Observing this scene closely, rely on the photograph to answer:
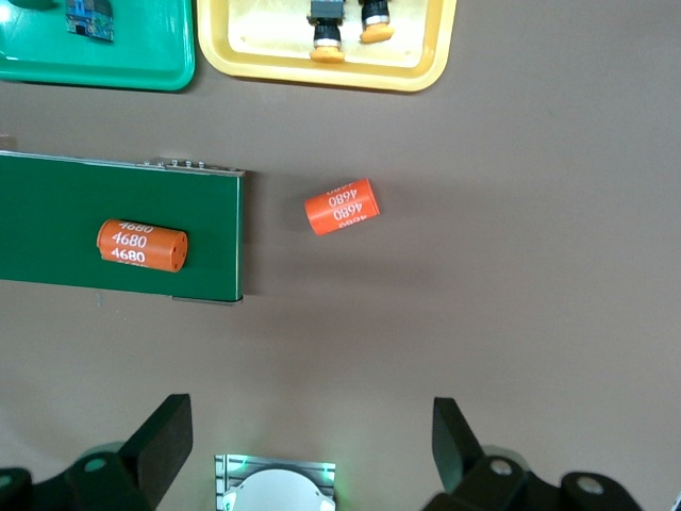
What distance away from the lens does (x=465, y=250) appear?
0.535 metres

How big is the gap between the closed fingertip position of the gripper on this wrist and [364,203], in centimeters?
33.8

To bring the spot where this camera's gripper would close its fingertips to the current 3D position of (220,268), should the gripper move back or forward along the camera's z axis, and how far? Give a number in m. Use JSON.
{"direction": "forward", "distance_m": 0.316}

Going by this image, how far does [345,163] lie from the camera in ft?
1.644

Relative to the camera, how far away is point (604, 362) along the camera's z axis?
58.9cm

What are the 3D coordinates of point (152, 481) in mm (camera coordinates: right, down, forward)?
(-56, 65, 119)

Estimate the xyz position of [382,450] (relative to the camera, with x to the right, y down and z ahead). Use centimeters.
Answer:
(6.3, 31.0, 65.7)

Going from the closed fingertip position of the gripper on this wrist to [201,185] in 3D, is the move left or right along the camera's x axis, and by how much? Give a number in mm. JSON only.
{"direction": "left", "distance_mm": 143}

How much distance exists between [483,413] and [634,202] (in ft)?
1.183

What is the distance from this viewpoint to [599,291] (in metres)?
0.550

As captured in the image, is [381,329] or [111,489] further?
[381,329]

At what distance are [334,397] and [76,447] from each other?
0.441 meters

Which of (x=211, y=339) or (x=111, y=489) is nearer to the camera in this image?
(x=111, y=489)

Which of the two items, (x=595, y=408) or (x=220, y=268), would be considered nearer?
(x=220, y=268)

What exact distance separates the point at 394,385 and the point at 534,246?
0.280 meters

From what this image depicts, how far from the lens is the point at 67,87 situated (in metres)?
0.477

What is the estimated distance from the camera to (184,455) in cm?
14.4

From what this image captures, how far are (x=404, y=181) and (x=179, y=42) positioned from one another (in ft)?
0.989

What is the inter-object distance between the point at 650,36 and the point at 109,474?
0.598 metres

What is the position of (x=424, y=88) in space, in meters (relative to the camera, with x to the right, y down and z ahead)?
(0.092, -0.192, 0.468)

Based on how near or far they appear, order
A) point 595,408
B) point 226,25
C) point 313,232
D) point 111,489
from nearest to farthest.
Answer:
point 111,489 → point 226,25 → point 313,232 → point 595,408

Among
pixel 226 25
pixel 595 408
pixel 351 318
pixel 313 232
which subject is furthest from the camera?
pixel 595 408

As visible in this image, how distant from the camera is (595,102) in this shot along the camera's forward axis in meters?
0.468

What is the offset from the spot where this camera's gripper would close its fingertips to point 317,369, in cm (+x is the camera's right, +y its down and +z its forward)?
(-2.7, 10.6, 44.1)

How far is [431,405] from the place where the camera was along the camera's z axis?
0.623m

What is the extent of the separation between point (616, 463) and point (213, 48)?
0.828 m

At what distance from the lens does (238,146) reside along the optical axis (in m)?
0.497
